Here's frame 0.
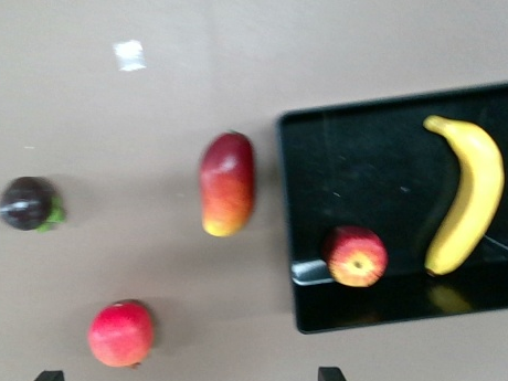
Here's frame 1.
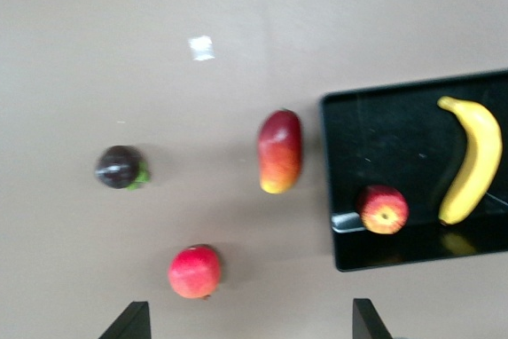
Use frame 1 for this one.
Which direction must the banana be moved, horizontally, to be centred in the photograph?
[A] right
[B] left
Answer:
[B] left
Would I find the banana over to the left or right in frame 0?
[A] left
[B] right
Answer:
[B] right
